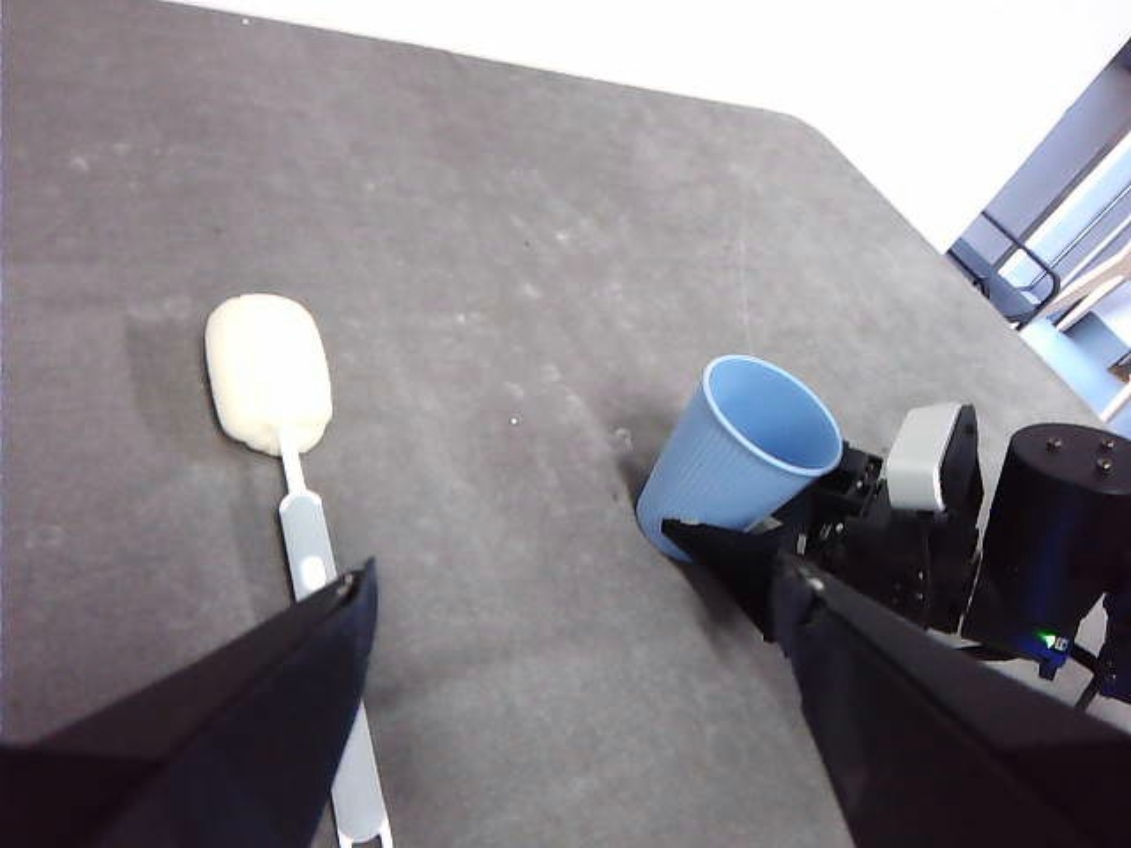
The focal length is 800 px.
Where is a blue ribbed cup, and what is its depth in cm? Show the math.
Position in the image: (704, 477)
Endpoints: (637, 514), (808, 389)
Span in the image = √((808 − 637)² + (514 − 389)²) = 212 px
Real span ≈ 12.0 cm
Depth = focal length × real span ÷ span in the image = 800 × 12.0 ÷ 212 = 45.3 cm
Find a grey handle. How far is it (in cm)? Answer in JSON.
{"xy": [359, 802], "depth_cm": 31.4}
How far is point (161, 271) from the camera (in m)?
0.453
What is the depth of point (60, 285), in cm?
41.9
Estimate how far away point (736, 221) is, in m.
0.791
